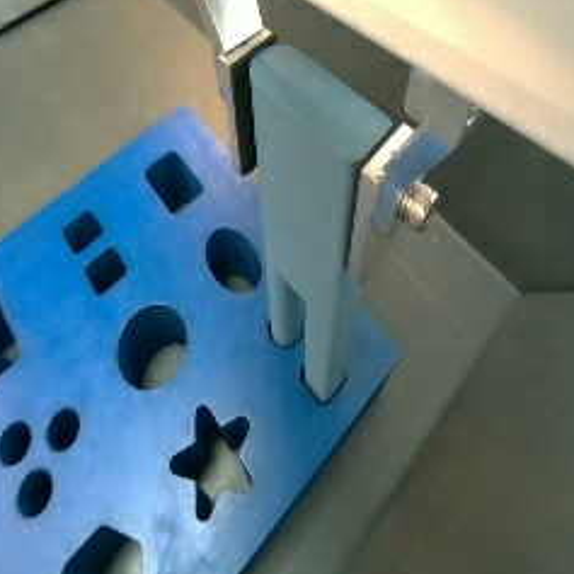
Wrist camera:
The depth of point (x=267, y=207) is 15.3 cm.
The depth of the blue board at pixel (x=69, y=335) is 23.8 cm.
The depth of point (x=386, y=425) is 27.3 cm.
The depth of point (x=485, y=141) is 28.5 cm.
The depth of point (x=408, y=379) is 28.5 cm.
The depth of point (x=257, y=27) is 12.6 cm.
